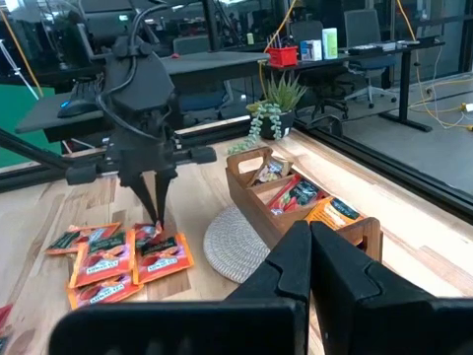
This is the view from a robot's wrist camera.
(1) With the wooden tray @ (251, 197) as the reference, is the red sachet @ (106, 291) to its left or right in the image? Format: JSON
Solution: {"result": "left"}
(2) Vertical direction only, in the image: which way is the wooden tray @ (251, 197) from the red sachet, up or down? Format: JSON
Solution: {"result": "up"}
